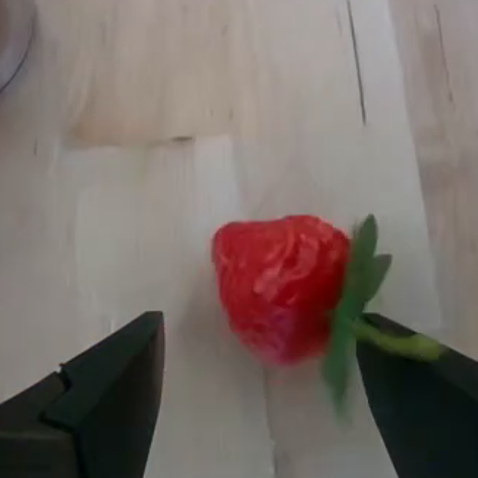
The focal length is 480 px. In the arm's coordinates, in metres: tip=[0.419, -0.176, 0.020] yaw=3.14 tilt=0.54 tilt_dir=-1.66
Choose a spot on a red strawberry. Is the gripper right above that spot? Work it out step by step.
Red strawberry: at (282, 286)
Where the gripper would land: (263, 332)
Error right in the picture ~ 0.002 m
Error up in the picture ~ 0.009 m
Picture right, in the arm's axes = (cos(yaw), sin(yaw)) = (cos(3.14), sin(3.14)) = (-1.000, 0.002)
Picture up, in the arm's axes = (-sin(yaw), cos(yaw)) = (-0.002, -1.000)
Move = error right * picture right + error up * picture up = 0.002 * (-1.000, 0.002) + 0.009 * (-0.002, -1.000) = (-0.002, -0.009) m
Goal = tip + move = (0.419, -0.176) + (-0.002, -0.009) = (0.417, -0.185) m
Distance to move = sqrt((-0.002)**2 + (-0.009)**2) = 0.009 m
Lined up (within 0.02 m)? 0.009 < 0.02, so yes
